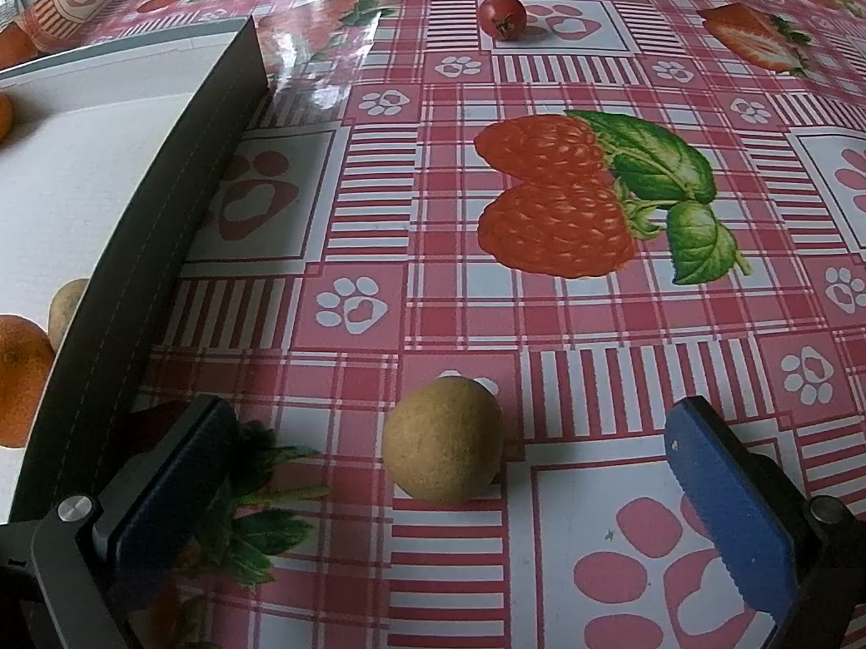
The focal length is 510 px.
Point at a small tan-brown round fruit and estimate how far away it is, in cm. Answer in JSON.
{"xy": [445, 432], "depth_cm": 9.4}
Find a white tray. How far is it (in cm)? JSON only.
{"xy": [102, 176], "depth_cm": 17.9}
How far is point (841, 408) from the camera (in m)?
0.108
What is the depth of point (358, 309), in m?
0.138
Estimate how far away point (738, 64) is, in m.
0.217
